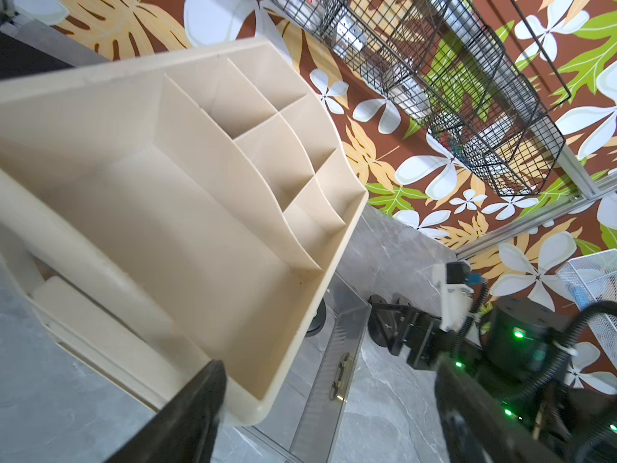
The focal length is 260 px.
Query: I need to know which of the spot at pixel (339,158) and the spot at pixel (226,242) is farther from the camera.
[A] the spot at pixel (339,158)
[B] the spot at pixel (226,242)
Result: A
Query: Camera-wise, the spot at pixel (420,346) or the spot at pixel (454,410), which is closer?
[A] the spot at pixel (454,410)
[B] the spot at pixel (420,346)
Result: A
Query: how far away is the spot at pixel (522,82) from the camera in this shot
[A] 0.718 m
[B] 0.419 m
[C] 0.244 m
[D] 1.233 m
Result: B
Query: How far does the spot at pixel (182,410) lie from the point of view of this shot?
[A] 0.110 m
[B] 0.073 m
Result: B
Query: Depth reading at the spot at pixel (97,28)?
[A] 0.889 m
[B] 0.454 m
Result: B
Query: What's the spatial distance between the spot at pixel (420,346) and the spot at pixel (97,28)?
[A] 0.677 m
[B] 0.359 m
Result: A
